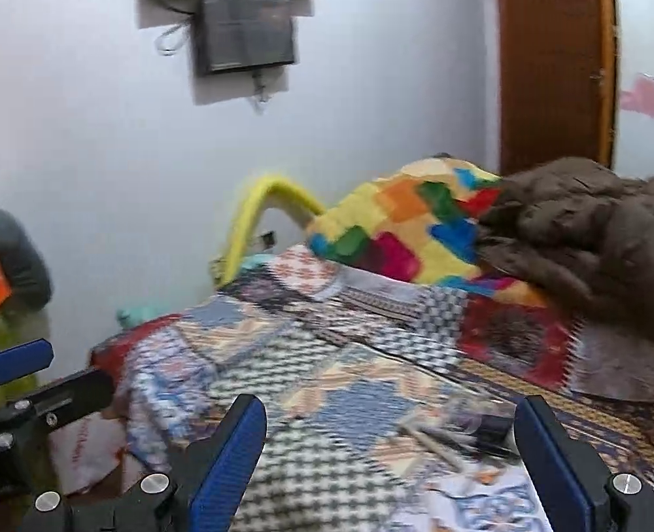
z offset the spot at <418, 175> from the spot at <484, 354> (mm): 422
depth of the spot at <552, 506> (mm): 73
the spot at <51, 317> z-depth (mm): 1107
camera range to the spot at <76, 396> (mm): 135
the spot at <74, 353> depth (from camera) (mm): 1183
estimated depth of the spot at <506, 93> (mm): 2571
